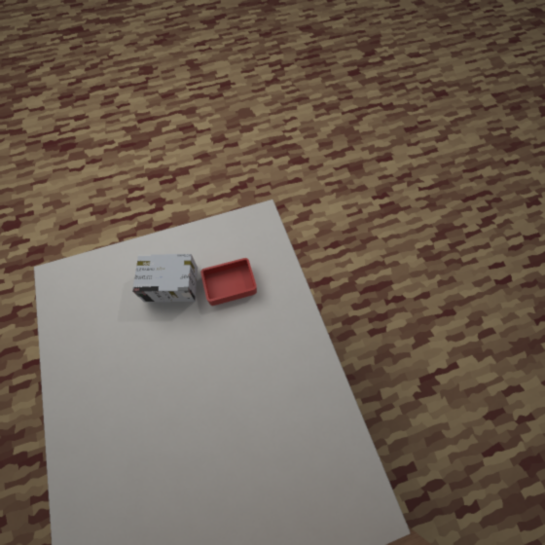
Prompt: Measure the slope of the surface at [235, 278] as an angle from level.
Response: 0 deg

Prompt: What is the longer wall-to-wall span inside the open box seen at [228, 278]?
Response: 124 mm

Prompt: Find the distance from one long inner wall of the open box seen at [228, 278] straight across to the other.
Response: 87 mm

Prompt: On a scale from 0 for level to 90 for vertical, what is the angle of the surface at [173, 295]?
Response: 89 deg

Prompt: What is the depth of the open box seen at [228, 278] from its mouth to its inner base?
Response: 34 mm

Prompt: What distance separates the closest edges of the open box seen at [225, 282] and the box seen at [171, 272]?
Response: 18 mm

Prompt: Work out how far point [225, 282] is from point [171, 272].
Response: 151 mm

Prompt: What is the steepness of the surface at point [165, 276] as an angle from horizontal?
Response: 0 deg

